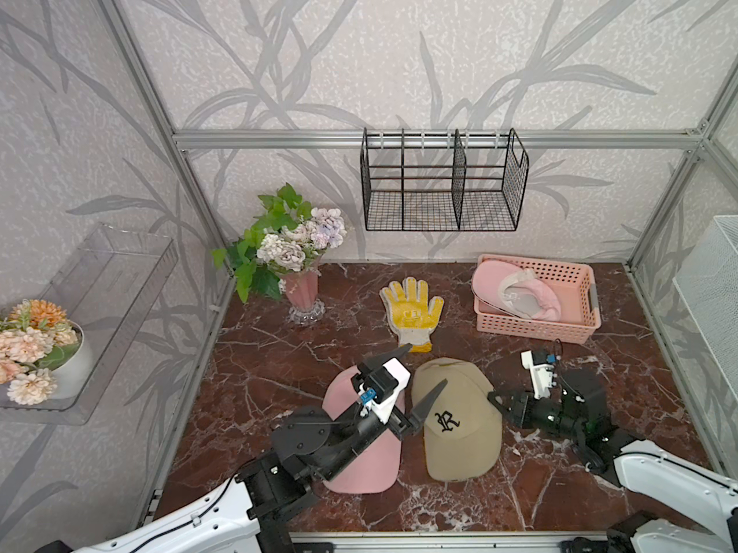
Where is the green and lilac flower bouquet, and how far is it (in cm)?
(284, 247), 84.3 cm
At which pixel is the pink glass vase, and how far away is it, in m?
(302, 287), 0.989 m
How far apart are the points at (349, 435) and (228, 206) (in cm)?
81.2
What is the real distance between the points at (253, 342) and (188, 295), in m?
0.205
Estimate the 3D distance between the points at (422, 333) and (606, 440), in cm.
50.9
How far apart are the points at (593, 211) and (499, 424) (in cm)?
66.5
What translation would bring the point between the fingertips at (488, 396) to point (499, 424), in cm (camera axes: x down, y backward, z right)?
4.8, 2.4, 1.7
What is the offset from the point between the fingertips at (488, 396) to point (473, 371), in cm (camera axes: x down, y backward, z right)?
-4.6, -2.5, -2.6
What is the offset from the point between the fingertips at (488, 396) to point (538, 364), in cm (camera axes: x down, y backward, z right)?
-7.2, 6.0, 8.2
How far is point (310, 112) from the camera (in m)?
0.933
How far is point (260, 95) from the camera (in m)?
0.904
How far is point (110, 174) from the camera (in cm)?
79.7
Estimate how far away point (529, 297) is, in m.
1.100
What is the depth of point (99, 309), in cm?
77.9
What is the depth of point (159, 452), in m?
0.935
